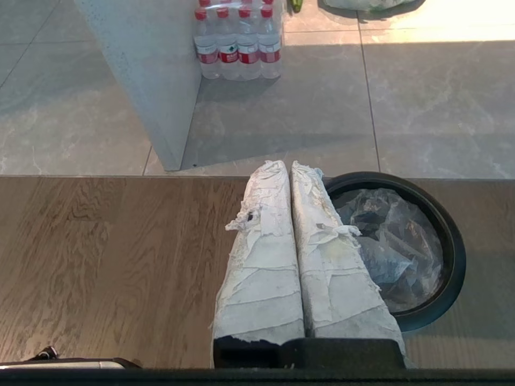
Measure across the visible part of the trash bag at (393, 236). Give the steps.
True span ≈ 15.3 cm
Endpoints: (369, 189), (427, 300)
Span in pixels = √((427 - 369)² + (300 - 189)²) = 125 px
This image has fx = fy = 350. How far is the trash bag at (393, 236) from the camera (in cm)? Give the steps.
Depth = focal length · true span / span in pixels = 350 · 15.3 / 125 = 42.8 cm
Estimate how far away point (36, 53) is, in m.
1.322
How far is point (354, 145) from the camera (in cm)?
93.0
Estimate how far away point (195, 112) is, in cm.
104.5
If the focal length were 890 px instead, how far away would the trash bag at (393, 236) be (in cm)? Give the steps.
Depth = focal length · true span / span in pixels = 890 · 15.3 / 125 = 108.9 cm
